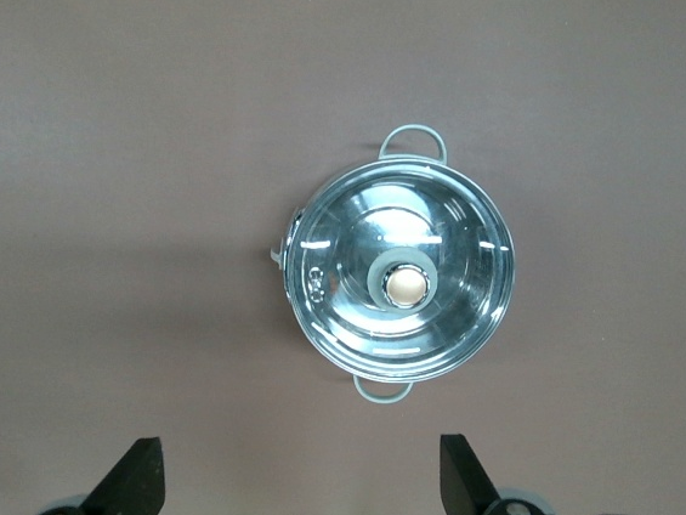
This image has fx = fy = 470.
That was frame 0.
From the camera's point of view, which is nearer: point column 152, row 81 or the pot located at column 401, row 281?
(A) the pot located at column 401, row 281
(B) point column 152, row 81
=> (A) the pot located at column 401, row 281
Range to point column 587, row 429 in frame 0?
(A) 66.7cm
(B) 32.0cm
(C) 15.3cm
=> (A) 66.7cm
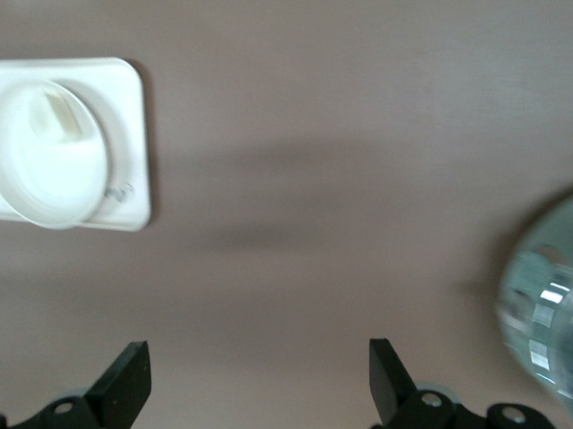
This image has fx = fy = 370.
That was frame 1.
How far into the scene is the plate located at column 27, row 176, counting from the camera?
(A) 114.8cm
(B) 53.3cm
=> (B) 53.3cm
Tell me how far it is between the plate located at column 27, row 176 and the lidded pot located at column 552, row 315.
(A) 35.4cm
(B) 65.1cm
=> (B) 65.1cm
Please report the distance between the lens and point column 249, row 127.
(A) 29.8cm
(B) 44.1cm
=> (B) 44.1cm
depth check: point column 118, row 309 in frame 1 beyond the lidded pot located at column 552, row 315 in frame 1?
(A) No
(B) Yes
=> (B) Yes
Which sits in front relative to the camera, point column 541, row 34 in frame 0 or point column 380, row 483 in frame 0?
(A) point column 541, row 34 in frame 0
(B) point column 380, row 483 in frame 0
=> (A) point column 541, row 34 in frame 0
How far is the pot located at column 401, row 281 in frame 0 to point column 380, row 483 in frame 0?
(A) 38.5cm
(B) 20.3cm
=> (A) 38.5cm
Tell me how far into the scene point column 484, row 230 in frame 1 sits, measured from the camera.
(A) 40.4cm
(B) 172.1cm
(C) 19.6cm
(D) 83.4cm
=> (A) 40.4cm
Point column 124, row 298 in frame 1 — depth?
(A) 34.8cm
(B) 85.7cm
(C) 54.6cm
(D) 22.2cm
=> (C) 54.6cm
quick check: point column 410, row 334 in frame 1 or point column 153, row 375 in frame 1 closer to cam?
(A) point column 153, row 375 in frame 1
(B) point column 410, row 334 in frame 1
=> (B) point column 410, row 334 in frame 1
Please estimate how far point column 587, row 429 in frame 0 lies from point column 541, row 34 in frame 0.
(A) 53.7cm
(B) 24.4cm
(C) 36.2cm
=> (A) 53.7cm
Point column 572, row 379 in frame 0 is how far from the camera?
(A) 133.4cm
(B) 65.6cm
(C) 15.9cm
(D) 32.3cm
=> (B) 65.6cm
